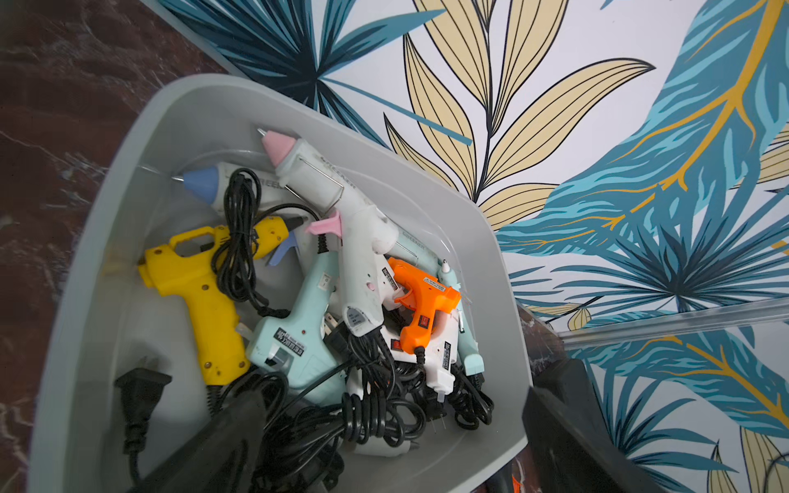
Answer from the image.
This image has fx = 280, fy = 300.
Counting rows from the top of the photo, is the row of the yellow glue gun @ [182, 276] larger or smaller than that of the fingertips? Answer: Smaller.
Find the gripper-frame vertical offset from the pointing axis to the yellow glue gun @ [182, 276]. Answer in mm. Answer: Down 23 mm.
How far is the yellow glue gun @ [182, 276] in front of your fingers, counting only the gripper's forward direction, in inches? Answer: 4.3 in.
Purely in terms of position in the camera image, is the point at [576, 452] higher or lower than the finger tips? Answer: Lower.
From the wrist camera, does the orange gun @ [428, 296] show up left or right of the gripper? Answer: Right.
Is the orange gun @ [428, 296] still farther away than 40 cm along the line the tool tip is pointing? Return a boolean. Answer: False
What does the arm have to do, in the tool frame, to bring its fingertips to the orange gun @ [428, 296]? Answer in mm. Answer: Right 41 mm, then down 106 mm, then forward 198 mm.
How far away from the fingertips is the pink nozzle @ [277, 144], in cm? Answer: 22.7 cm.
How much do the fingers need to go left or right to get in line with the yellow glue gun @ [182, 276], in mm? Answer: Left 156 mm.
